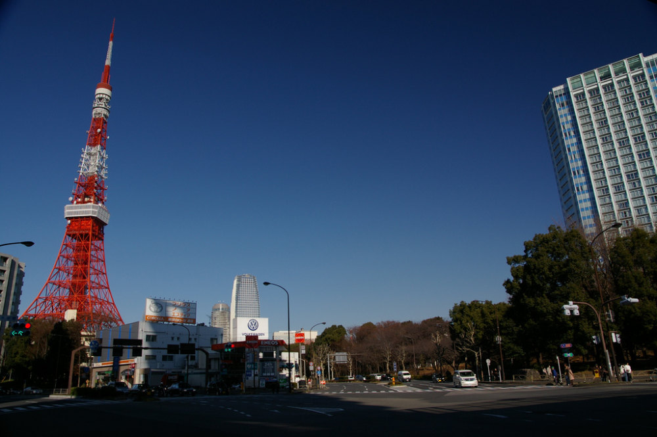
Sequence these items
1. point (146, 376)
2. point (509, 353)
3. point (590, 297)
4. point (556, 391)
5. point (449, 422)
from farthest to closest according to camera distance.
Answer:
point (146, 376)
point (509, 353)
point (590, 297)
point (556, 391)
point (449, 422)

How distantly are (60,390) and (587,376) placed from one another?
202ft

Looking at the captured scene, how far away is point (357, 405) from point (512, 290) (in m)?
31.9

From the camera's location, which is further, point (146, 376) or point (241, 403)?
point (146, 376)

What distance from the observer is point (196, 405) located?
1109 inches

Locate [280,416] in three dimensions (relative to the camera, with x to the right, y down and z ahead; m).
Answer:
(-2.16, 8.84, 18.89)

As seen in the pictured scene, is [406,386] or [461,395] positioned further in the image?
[406,386]

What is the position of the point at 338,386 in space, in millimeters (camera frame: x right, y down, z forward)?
(1354, 23908, 60094)

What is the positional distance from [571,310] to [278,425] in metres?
26.4

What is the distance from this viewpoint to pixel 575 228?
46.9 metres

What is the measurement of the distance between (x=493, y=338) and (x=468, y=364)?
721 inches

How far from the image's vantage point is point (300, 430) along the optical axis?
1333 cm

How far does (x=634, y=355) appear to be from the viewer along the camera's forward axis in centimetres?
4362

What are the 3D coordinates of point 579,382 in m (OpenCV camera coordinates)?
(22.14, 14.41, 37.25)

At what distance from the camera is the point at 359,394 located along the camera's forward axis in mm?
35219

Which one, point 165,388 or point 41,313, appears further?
point 41,313

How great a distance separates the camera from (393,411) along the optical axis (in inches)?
743

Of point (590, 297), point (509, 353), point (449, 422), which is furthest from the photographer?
point (509, 353)

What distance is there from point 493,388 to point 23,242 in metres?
35.2

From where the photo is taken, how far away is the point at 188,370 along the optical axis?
71125mm

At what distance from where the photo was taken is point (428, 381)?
64375 mm

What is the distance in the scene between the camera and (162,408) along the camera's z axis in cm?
2645

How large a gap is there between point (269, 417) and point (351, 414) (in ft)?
11.8
